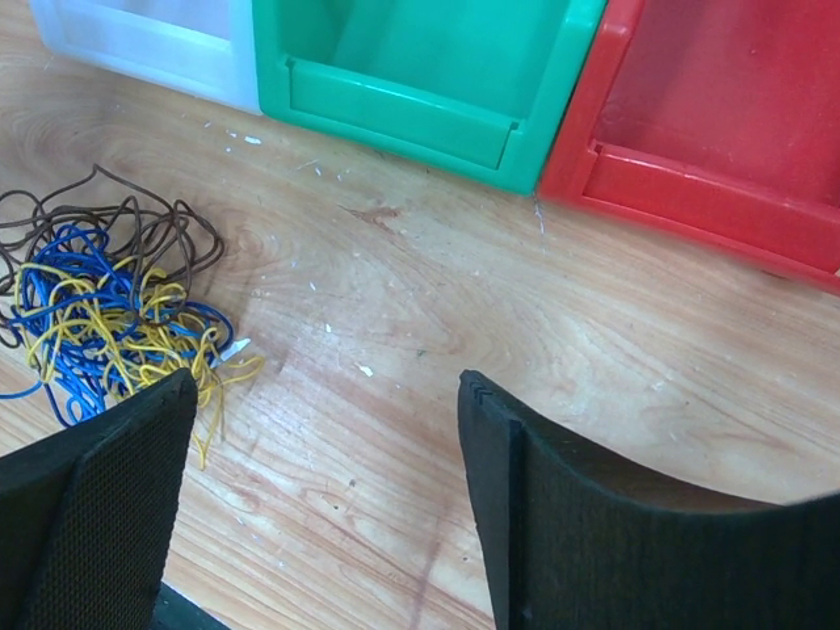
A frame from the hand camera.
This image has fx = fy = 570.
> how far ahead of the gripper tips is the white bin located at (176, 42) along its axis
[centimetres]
About 16.3 centimetres
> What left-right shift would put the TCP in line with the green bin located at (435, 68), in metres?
Right 0.044 metres
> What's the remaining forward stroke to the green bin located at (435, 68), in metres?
About 0.170 metres
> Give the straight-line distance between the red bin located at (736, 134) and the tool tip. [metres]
About 0.202 metres
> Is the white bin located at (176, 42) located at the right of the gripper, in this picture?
No
